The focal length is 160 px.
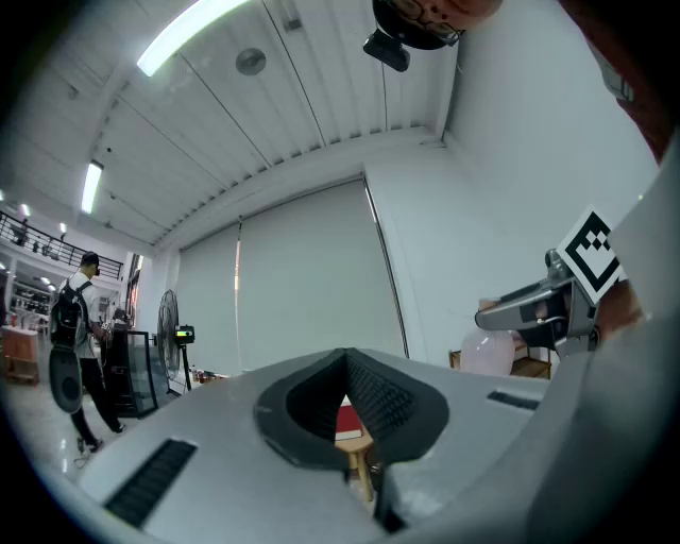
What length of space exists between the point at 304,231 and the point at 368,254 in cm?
76.7

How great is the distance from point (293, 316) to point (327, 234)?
0.92 metres

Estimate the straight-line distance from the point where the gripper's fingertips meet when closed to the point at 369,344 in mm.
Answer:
1379

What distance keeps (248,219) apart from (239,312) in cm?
127.6

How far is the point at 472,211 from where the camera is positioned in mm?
1189

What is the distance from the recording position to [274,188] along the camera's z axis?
1.79m

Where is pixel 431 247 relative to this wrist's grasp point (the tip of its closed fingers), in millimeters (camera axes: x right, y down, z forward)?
(727, -240, 1091)

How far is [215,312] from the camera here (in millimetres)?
1766

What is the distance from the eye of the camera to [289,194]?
1905mm

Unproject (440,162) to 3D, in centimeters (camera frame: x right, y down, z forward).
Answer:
(107.6, -118.0, 139.0)

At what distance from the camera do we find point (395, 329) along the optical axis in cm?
131.1

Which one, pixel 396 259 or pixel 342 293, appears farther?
pixel 342 293

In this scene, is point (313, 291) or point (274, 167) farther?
point (274, 167)

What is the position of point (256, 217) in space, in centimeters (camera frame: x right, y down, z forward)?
(-116.6, -72.2, 198.7)

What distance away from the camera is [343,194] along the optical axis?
1765 mm

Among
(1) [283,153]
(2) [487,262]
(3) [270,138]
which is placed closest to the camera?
(2) [487,262]

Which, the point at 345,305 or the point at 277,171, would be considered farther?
the point at 277,171

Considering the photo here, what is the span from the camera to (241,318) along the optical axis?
1656mm

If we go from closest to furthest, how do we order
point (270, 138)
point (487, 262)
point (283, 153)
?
1. point (487, 262)
2. point (270, 138)
3. point (283, 153)

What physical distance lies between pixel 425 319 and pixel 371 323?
47.2 centimetres

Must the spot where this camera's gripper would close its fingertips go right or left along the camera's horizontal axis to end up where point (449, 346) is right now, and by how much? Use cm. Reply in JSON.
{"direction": "right", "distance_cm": 78.5}

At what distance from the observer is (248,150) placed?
1.42m

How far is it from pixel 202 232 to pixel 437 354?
342.0 centimetres

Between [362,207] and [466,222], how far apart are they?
1.04 m

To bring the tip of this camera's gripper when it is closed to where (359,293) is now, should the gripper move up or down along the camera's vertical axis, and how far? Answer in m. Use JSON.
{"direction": "down", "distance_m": 0.167}

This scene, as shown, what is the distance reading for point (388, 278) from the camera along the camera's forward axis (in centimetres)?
143.4

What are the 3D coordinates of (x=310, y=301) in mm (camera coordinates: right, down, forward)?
(-303, 308, 1532)
